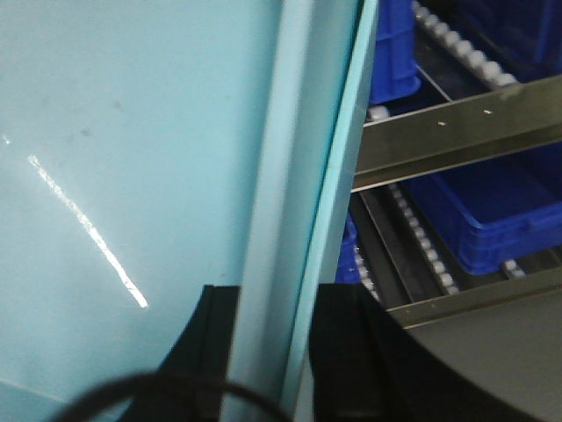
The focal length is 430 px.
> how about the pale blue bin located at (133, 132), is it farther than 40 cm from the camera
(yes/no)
no
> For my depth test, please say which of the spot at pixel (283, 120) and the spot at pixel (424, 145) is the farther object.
spot at pixel (424, 145)
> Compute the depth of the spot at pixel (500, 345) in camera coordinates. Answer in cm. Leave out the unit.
101.5
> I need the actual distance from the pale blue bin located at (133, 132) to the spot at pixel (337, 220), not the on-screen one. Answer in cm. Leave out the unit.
9.4
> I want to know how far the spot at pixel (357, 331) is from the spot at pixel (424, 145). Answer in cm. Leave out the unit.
44.2
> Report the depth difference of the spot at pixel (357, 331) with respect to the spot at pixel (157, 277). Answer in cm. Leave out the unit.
-9.3
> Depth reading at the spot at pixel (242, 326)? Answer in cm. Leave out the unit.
9.1
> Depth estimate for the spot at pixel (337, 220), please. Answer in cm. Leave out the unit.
13.7
